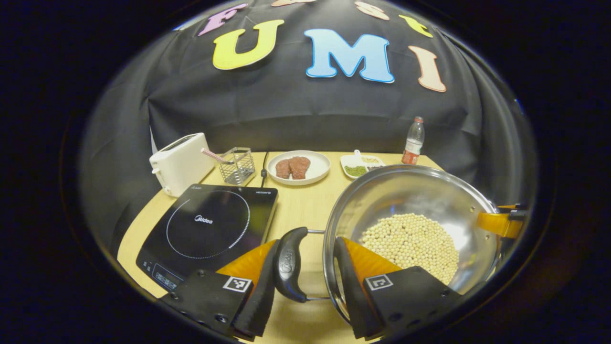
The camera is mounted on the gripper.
From the lens, pixel column 428, row 118 is about 50.4 centimeters away.
The extra depth of pixel column 285, row 108 over the steel pot near column 405, row 191 is 33.7 centimeters.
The estimated depth of the white toaster near column 179, row 162 from the camera is 35.9 centimeters.
Looking through the camera, the black induction cooktop near column 210, row 224 is about 24.3 centimeters away.
